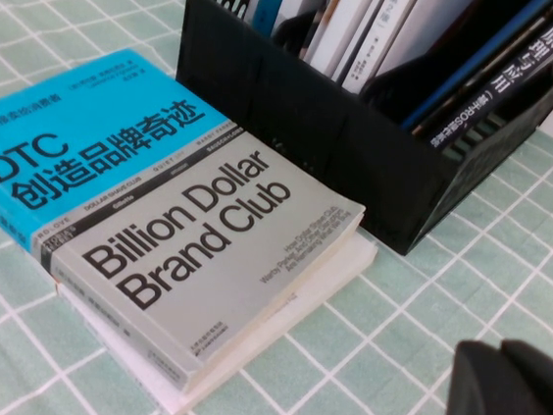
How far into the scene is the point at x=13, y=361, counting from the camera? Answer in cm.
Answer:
Its depth is about 28.9 cm.
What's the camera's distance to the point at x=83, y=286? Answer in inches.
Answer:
Roughly 11.7 in from the viewpoint.
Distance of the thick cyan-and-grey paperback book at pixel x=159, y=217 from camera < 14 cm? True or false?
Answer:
False.
